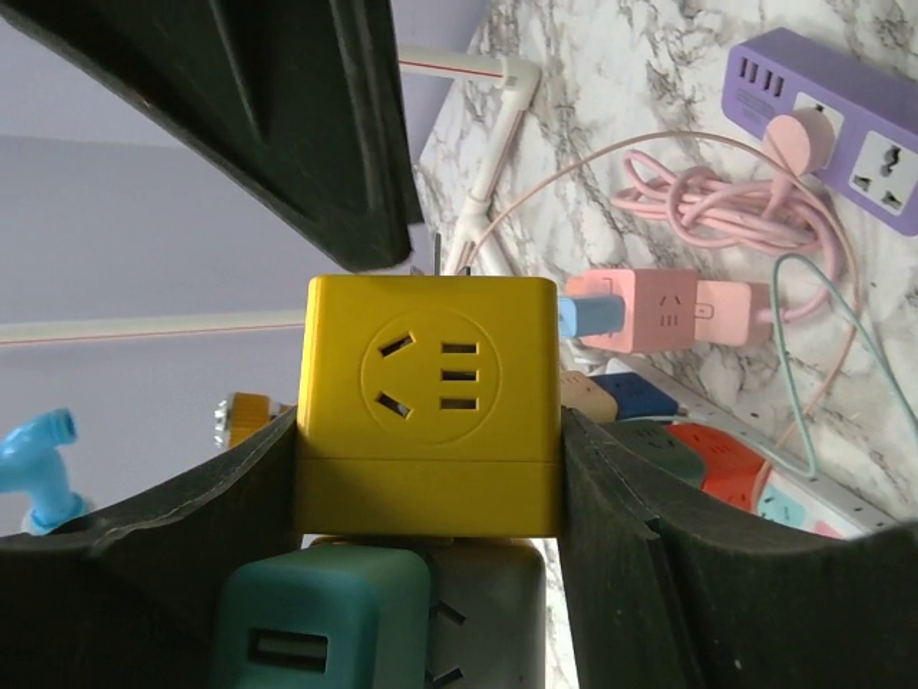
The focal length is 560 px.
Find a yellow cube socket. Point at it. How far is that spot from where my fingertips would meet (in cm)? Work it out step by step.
Where the fingertips would meet: pixel (438, 422), depth ≈ 14.9 cm
Yellow cube socket: pixel (428, 416), depth ≈ 12.2 cm
Forward = object depth − fingertip depth = 12.2 − 14.9 = -2.7 cm
Right of the fingertips ≈ -0.1 cm
Down from the fingertips ≈ -0.5 cm
Distance = √(forward² + right² + down²) = √((-2.7)² + (-0.1)² + (-0.5)²) = 2.7 cm
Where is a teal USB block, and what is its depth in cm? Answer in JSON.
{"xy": [333, 616], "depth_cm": 7.9}
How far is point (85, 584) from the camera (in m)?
0.054
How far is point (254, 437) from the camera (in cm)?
11.7
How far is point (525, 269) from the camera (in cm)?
67.7
